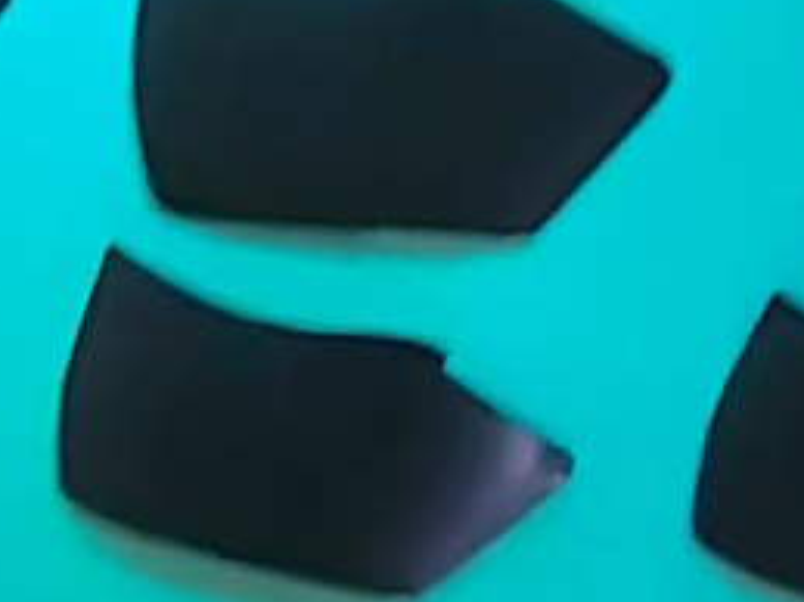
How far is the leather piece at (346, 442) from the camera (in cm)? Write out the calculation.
Edge pixels: (77, 329), (564, 481)
Real size ≈ 13.2 cm
Size in pixels = √((564 − 77)² + (481 − 329)²) = 510 px
Focal length ≈ 1820 px
Depth = focal length × real size ÷ size in pixels = 1820 × 13.2 ÷ 510 = 47.1 cm
